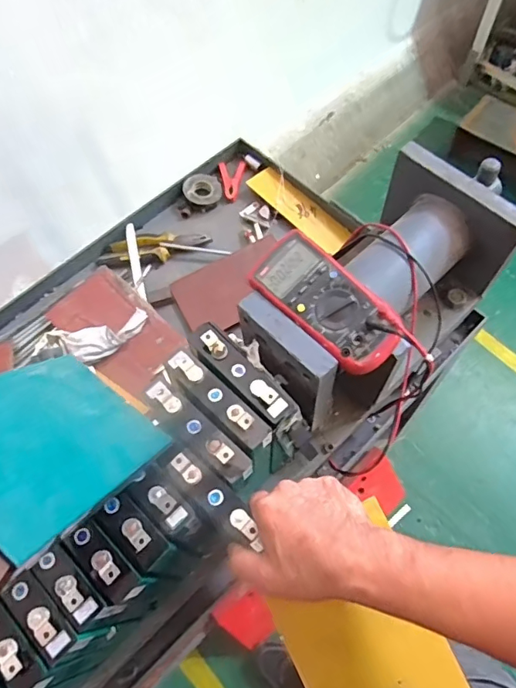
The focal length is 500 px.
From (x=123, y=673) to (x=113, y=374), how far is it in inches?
16.47

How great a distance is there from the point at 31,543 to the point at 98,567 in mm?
163

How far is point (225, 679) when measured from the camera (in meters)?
1.25

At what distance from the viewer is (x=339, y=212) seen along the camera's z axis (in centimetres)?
95.1

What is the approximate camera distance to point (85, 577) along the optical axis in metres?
0.45

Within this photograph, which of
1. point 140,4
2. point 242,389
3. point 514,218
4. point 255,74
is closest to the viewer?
point 242,389

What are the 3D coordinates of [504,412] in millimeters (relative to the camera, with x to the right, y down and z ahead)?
(740, 205, 1501)

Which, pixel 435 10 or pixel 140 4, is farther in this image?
pixel 435 10

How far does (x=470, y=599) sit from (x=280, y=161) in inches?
64.91

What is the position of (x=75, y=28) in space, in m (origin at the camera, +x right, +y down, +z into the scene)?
(-0.383, -0.660, 1.049)

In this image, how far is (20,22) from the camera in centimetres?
96.4

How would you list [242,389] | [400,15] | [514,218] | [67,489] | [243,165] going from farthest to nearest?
[400,15] > [243,165] > [514,218] > [242,389] > [67,489]

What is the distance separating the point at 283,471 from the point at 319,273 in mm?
290

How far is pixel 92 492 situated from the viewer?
37.0 cm

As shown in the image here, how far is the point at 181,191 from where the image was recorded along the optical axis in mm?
1013

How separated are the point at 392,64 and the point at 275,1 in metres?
0.66

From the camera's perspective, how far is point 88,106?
117.4cm

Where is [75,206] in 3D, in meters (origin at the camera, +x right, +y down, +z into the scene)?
(-0.489, -0.367, 1.339)

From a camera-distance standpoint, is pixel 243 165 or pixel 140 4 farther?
pixel 140 4

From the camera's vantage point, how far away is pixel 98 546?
1.493 feet

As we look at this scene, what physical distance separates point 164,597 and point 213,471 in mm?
262

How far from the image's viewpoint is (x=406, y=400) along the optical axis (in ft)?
2.22

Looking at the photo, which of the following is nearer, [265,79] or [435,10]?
[265,79]
